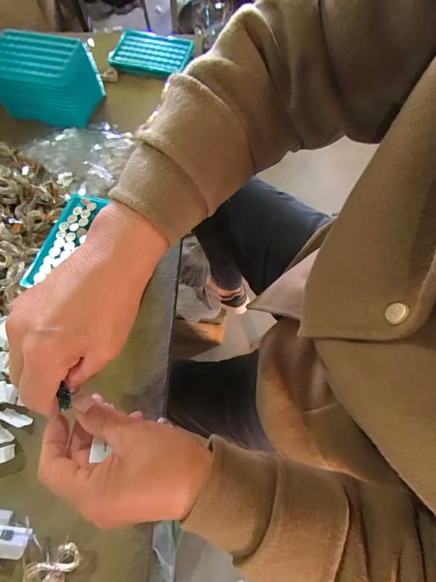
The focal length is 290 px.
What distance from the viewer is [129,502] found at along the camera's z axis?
0.183 meters

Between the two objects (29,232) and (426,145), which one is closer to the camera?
(426,145)

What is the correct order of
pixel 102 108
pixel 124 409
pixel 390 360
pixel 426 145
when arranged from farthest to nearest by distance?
pixel 102 108 → pixel 124 409 → pixel 390 360 → pixel 426 145

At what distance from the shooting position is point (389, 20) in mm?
177

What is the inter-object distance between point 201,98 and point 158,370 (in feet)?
0.805

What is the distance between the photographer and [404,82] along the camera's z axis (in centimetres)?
19.4

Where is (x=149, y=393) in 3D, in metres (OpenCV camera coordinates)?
(-0.072, 0.107, 0.298)

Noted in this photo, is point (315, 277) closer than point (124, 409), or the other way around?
point (315, 277)

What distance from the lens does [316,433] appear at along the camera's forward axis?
334 millimetres

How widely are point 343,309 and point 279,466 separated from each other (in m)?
0.134

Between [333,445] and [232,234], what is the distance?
339 mm

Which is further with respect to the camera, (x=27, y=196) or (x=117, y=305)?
(x=27, y=196)

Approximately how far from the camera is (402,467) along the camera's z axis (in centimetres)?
16.4

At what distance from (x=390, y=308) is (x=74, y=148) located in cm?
45.2

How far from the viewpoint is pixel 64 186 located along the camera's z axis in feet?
1.338

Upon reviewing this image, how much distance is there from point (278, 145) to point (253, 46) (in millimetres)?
67

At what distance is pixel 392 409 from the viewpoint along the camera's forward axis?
17.8cm

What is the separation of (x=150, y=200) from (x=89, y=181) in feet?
0.880

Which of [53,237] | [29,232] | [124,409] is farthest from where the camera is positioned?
[29,232]

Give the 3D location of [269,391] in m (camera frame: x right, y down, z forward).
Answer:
(0.072, 0.142, 0.409)

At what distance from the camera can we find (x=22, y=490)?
10.10 inches

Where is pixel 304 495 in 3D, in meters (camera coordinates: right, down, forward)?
(0.063, 0.148, 0.208)

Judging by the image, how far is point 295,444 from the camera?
0.397 meters
